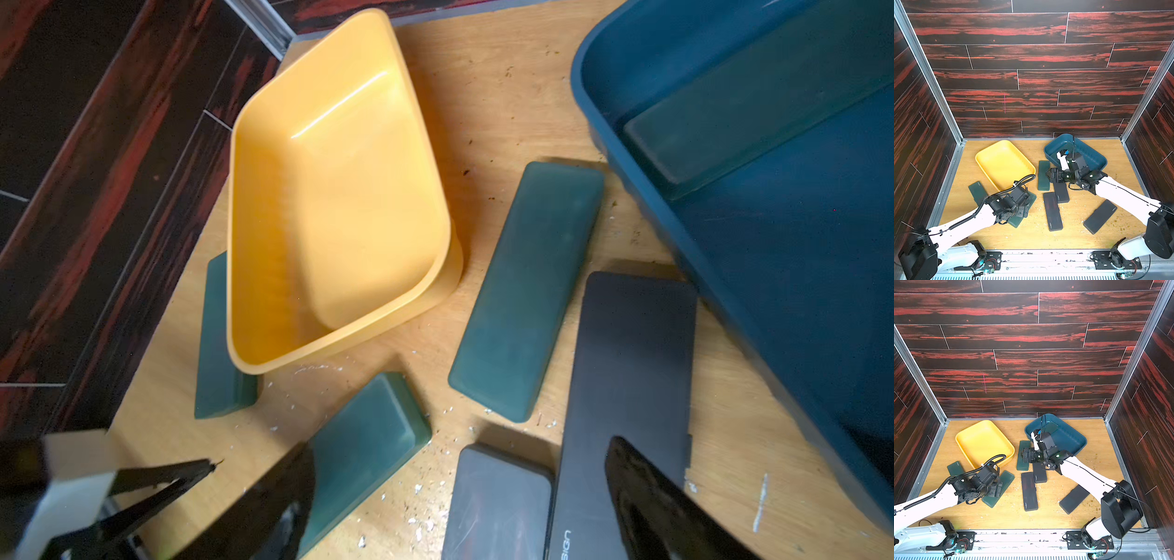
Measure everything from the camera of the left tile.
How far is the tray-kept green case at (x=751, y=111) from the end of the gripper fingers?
about 27.8 cm

